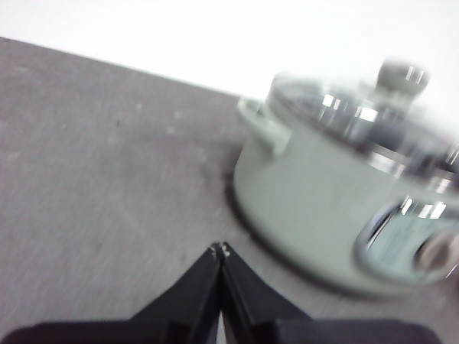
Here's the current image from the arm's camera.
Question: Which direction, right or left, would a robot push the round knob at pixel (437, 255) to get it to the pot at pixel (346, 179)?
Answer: left

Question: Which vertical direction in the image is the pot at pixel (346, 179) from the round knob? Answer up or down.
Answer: up

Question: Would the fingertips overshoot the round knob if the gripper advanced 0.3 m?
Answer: yes

